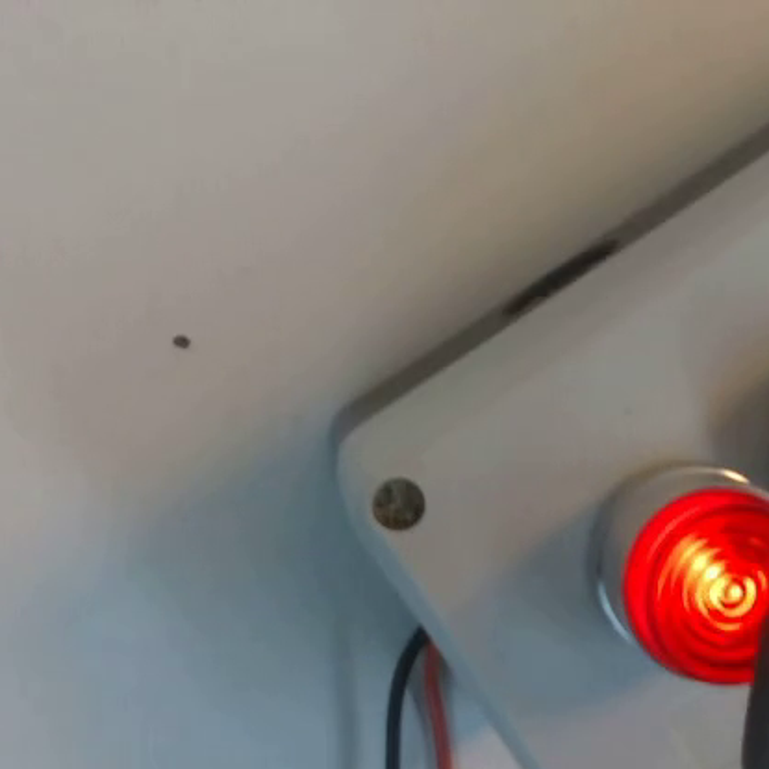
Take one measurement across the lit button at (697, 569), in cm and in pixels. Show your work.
True span ~ 2.4 cm
Edge pixels: (634, 639), (766, 494)
Apparent span = sqrt((766 - 634)**2 + (639 - 494)**2) = 196 px
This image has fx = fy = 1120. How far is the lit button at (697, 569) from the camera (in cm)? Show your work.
Depth = focal length * true span / apparent span = 1120 * 2.4 / 196 = 13.7 cm
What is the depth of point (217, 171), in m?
0.206
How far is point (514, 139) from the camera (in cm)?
21.1
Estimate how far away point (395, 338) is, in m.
0.213
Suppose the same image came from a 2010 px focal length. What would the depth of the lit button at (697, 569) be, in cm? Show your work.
Depth = focal length * true span / apparent span = 2010 * 2.4 / 196 = 24.6 cm
